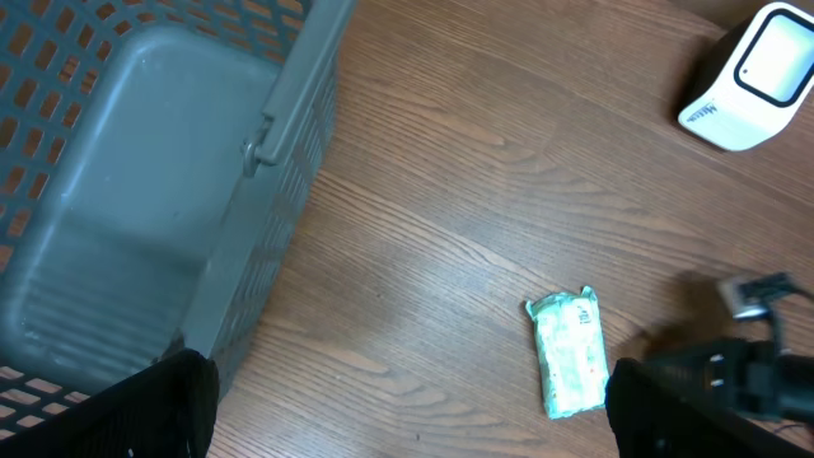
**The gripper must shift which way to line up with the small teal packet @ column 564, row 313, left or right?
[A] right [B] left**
A

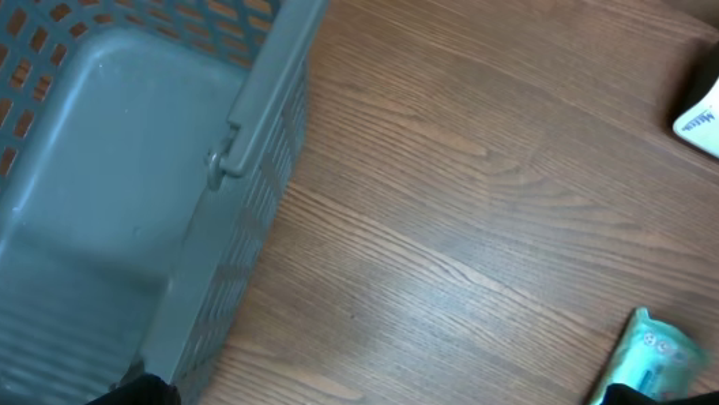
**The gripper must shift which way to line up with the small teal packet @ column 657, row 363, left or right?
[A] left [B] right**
B

